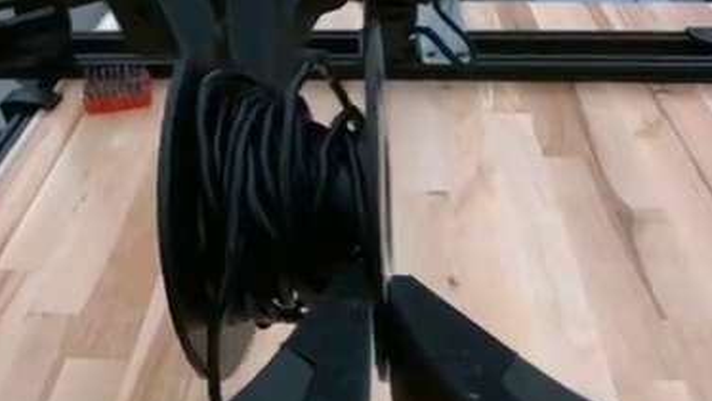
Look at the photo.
[request] Depth check: which is nearer the camera, point (90, 86) or point (655, 14)?
[A] point (90, 86)
[B] point (655, 14)
[reply] [A] point (90, 86)
[request] From the camera, how far is point (262, 102)?
[A] 12.6 centimeters
[B] 20.6 centimeters
[reply] [A] 12.6 centimeters
[request] From this vantage point, how far off is point (483, 272)?
[A] 23.9 centimeters
[B] 87.3 centimeters
[C] 12.5 centimeters
[D] 45.7 centimeters
[reply] [D] 45.7 centimeters
[request] is point (680, 321) nearer to camera compared to point (466, 94)
[A] Yes
[B] No
[reply] [A] Yes
[request] Depth of point (667, 168) from the viewer?
[A] 54.1 centimeters
[B] 110.2 centimeters
[C] 13.0 centimeters
[D] 26.6 centimeters
[reply] [A] 54.1 centimeters
[request] Point (262, 102) and point (466, 94): distance?
[A] 247.8 centimeters
[B] 113.7 centimeters
[C] 52.2 centimeters
[D] 540.1 centimeters
[reply] [C] 52.2 centimeters
[request] Based on this photo, what's the distance between point (667, 168) and point (90, 86)?
[A] 81.6 centimeters
[B] 54.7 centimeters
[reply] [B] 54.7 centimeters
